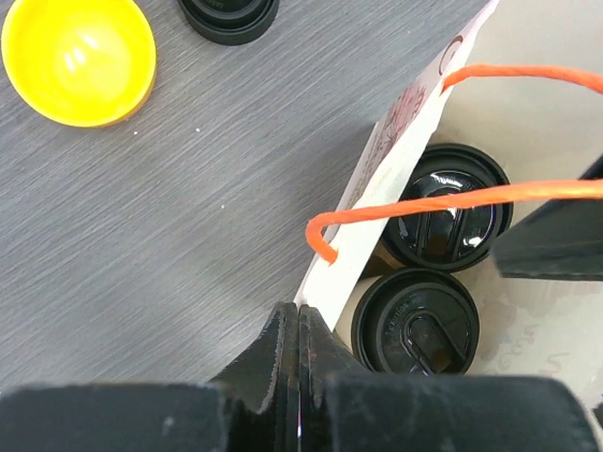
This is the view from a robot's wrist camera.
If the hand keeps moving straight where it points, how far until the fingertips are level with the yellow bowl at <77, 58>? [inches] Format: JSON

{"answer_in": 10.7}

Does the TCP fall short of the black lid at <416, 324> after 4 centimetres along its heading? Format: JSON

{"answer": true}

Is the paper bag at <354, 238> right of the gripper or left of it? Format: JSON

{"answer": "right"}

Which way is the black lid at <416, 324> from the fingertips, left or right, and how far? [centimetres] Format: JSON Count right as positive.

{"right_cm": 7.4}

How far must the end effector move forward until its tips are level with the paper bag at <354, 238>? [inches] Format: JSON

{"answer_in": 0.8}

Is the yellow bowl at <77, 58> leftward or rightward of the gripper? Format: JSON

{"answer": "left"}

